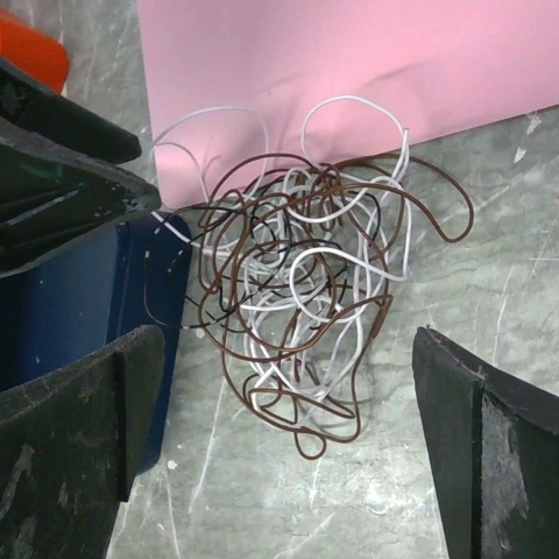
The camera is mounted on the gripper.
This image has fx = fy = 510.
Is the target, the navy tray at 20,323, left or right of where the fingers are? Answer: left
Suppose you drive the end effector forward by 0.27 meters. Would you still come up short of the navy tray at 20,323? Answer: no
